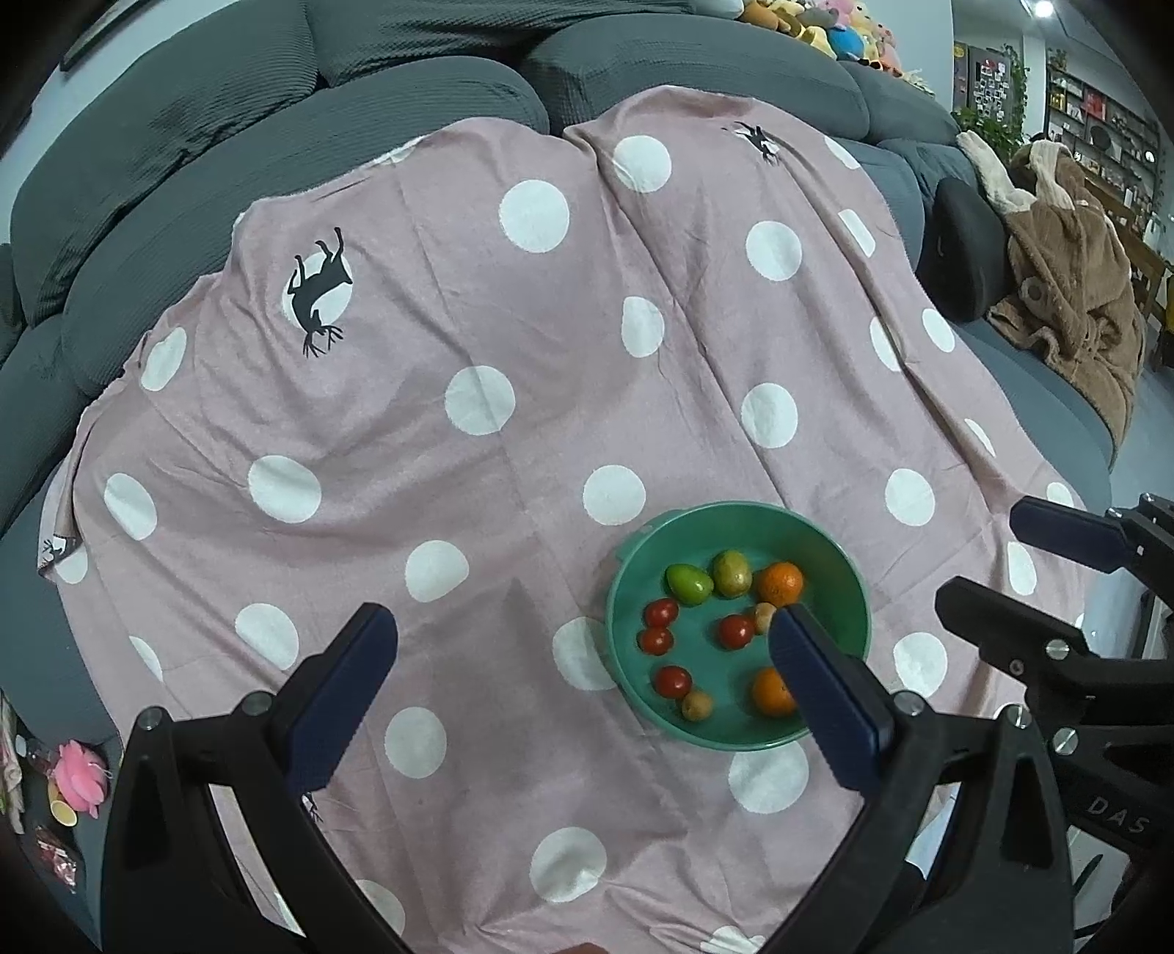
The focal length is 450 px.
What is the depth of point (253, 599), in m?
0.342
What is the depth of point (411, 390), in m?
0.362
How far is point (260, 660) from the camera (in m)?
0.333
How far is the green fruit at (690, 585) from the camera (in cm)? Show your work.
Real span ≈ 4.1 cm
Opposite edges: (667, 585), (713, 585)
Span in pixels = 713 − 667 = 46 px
Distance = focal length × real span ÷ span in pixels = 450 × 4.1 ÷ 46 = 40.1 cm
